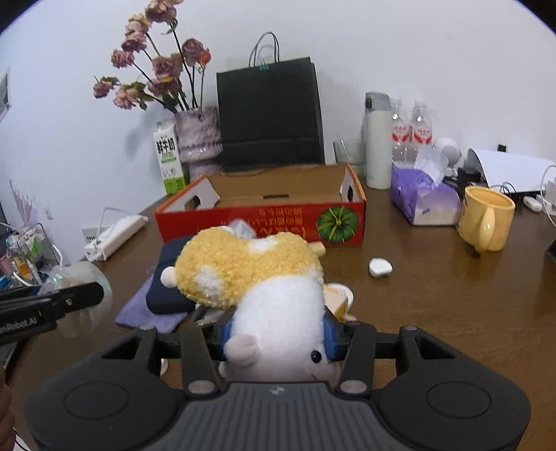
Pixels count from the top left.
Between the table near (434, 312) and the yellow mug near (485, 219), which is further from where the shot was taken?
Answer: The yellow mug
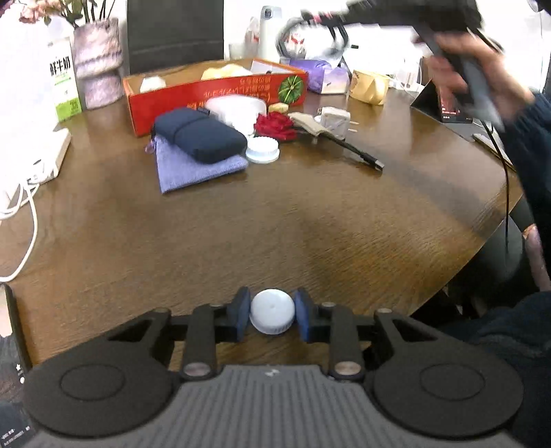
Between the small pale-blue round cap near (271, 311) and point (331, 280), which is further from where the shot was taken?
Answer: Point (331, 280)
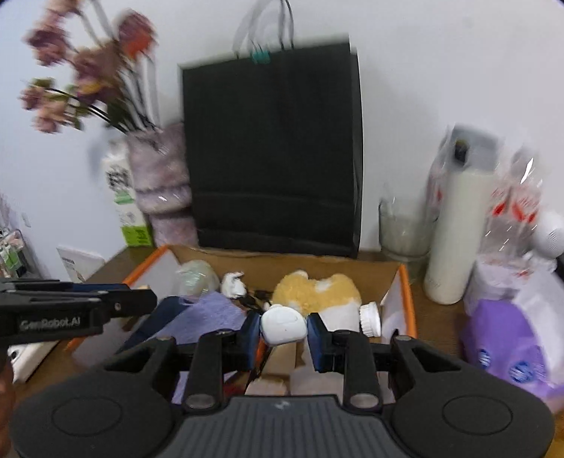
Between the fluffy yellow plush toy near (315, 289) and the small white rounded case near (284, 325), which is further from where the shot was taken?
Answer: The fluffy yellow plush toy
